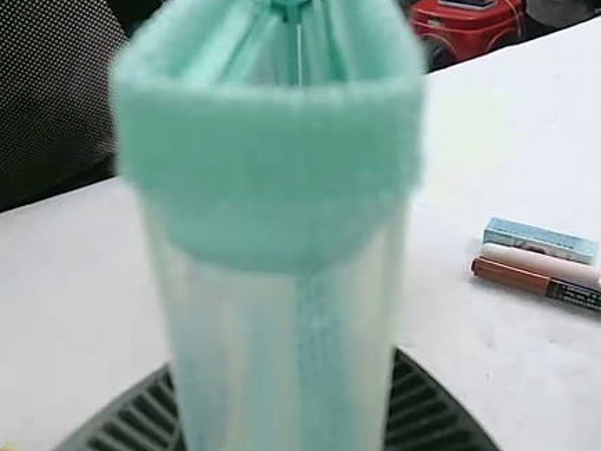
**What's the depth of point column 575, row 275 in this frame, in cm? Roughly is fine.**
37 cm.

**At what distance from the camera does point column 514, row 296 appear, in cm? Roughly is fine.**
38 cm.

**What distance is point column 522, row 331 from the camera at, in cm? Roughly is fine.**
36 cm.

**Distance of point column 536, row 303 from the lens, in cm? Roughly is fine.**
37 cm.

